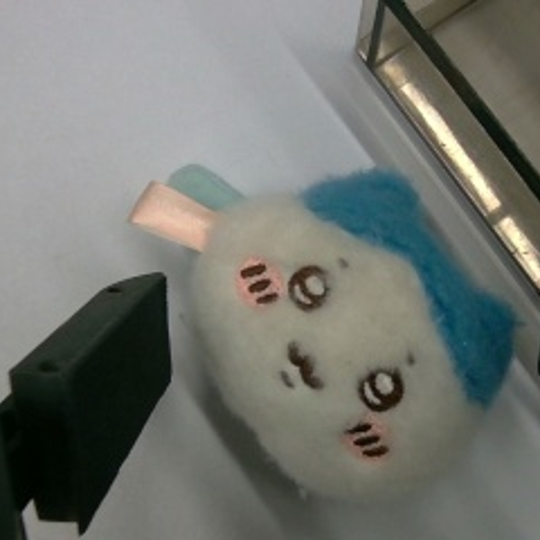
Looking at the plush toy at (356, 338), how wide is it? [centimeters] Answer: 6.4 cm.
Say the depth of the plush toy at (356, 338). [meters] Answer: 0.082 m.
